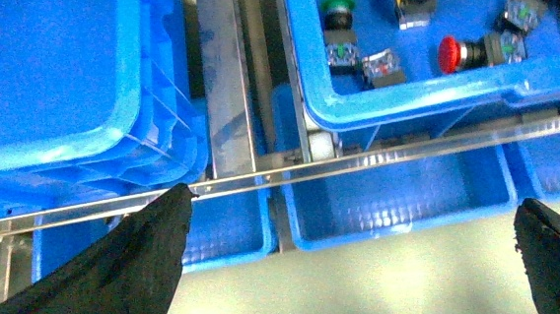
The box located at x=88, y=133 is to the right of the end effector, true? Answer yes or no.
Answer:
No.
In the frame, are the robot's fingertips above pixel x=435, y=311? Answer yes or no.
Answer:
Yes.
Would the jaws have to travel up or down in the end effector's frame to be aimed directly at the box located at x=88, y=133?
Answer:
Down.
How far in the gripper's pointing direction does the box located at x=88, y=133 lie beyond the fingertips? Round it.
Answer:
9 cm.
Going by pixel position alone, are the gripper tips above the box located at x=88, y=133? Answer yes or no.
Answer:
No.
